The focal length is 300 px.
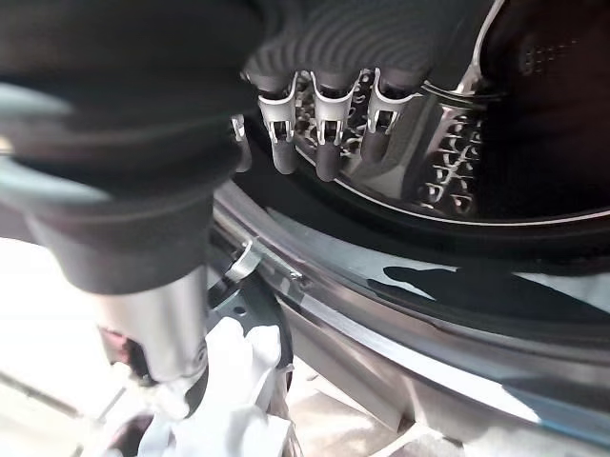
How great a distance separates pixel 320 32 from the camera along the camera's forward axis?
6.4 centimetres

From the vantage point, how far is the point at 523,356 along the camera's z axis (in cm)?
19.2

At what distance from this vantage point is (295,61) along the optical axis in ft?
0.23

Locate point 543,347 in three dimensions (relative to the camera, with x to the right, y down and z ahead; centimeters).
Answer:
(15.4, 6.4, 18.4)

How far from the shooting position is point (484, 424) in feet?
0.74

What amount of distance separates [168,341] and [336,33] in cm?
8.3

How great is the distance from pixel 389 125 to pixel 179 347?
12.7 centimetres

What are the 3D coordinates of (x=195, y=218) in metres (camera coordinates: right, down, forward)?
(-0.021, -0.005, 0.065)

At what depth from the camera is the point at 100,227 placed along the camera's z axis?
0.180ft

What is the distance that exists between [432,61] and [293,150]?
9.6 cm

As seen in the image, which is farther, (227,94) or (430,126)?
(430,126)

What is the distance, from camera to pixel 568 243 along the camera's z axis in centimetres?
21.0

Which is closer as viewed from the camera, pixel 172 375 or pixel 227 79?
pixel 227 79

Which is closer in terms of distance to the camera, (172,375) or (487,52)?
(172,375)

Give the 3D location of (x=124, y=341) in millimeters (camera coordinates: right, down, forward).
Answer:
(-41, 24, 74)

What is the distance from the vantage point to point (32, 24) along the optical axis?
0.04 m

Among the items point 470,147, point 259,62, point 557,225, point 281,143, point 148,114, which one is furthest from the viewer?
point 470,147

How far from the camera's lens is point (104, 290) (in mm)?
65

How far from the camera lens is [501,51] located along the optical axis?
46.5 centimetres

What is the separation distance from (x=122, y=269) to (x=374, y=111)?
0.12 m

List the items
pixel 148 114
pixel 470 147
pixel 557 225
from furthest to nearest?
pixel 470 147
pixel 557 225
pixel 148 114

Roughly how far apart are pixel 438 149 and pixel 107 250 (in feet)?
1.78
